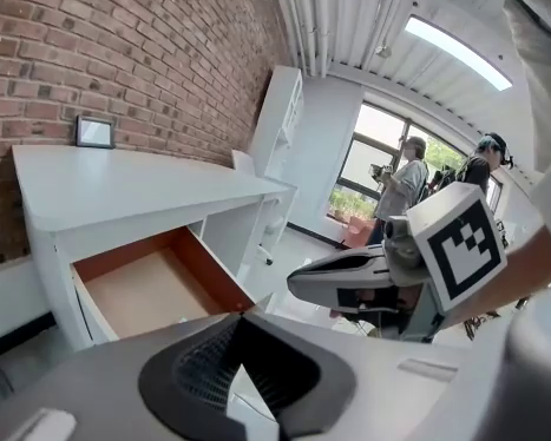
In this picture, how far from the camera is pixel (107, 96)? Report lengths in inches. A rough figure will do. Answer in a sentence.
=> Along the camera's viewing axis, pixel (107, 96) is 16 in out.
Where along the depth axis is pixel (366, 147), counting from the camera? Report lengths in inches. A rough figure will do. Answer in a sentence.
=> The picture puts pixel (366, 147) at a depth of 124 in.
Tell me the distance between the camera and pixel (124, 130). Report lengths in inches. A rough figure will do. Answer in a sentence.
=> Seen from the camera, pixel (124, 130) lies at a depth of 22 in.
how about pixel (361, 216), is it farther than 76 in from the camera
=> Yes.
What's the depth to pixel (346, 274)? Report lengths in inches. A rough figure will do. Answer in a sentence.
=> Relative to the camera, pixel (346, 274) sits at a depth of 6 in.
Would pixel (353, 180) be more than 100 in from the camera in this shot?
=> Yes.
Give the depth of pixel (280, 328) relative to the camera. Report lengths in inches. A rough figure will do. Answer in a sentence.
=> From the lens, pixel (280, 328) is about 3 in away.
